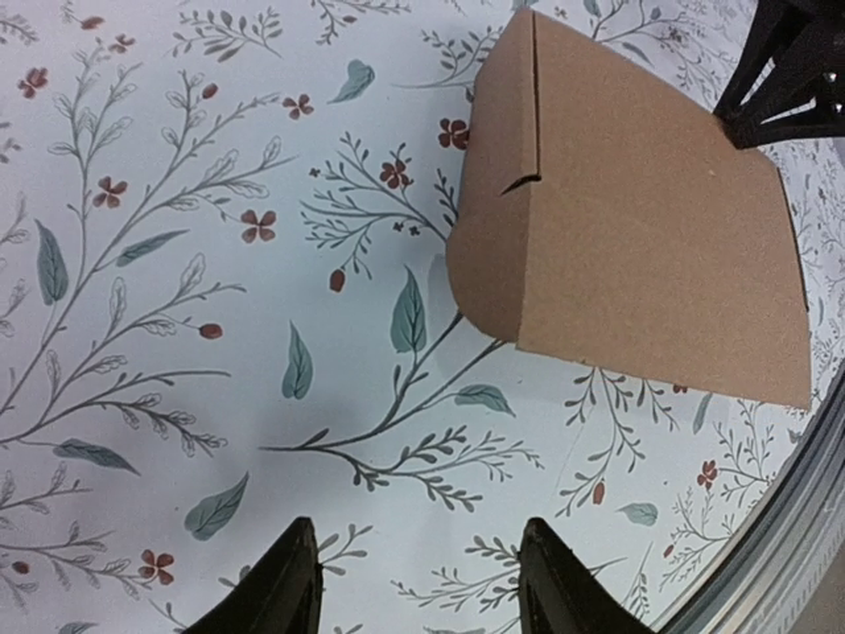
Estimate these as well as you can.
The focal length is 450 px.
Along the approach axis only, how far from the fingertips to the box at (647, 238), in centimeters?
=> 7.3 cm
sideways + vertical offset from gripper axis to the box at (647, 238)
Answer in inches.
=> 3.0 in right, 2.0 in up
